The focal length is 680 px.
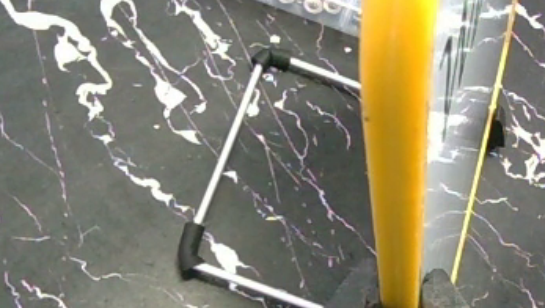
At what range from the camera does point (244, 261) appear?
38.7 centimetres

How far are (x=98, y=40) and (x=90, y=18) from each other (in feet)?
0.052

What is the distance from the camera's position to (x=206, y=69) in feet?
1.441

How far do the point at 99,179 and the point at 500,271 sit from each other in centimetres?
24.1

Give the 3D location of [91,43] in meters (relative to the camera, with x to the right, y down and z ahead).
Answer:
(-0.103, -0.065, 0.435)

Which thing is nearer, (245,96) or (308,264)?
(308,264)

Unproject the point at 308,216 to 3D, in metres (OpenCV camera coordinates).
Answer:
(0.023, 0.037, 0.405)

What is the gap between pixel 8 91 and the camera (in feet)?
1.355

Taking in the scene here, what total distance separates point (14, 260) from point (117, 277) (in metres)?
0.049

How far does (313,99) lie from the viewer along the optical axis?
0.441 metres

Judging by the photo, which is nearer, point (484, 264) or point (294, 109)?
point (484, 264)

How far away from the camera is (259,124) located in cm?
42.7

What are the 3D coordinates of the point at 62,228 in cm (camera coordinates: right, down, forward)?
(-10.7, 4.0, 38.2)

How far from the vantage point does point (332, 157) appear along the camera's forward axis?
1.395 feet

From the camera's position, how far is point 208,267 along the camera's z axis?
1.246ft

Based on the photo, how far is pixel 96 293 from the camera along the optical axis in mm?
369

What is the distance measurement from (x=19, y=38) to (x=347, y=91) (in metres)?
0.194

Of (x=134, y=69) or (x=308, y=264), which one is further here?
(x=134, y=69)

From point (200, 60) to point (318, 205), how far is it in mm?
117

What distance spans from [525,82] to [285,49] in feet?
0.577

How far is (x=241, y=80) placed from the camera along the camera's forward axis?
0.439 meters
